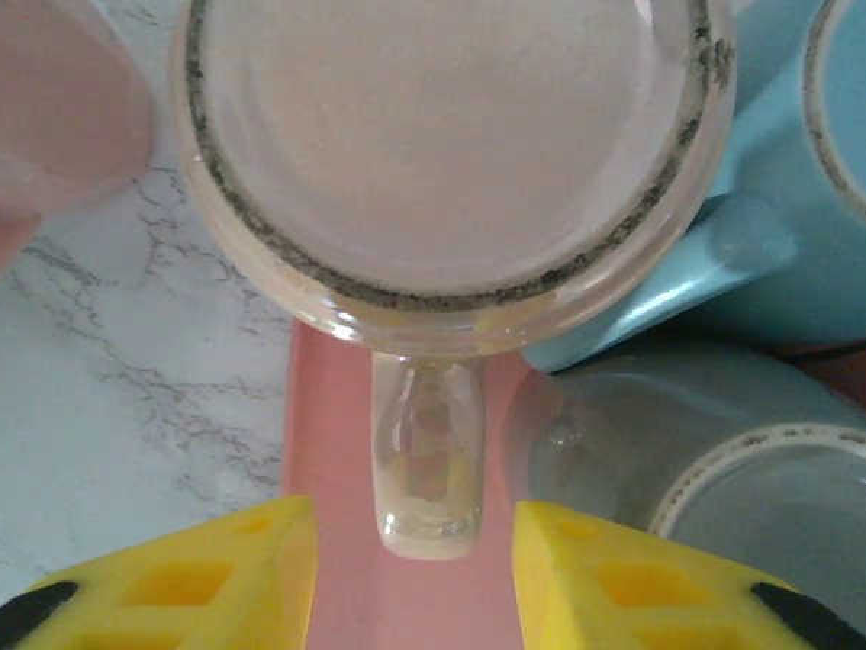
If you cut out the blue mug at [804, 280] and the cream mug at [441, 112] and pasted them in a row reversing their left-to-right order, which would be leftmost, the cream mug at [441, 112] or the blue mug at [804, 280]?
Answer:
the blue mug
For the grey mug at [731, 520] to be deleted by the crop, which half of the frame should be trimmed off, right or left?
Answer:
right
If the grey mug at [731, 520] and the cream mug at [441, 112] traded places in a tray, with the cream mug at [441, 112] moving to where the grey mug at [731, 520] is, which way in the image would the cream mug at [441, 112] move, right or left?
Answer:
right
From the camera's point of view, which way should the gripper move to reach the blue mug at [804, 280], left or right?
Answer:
right
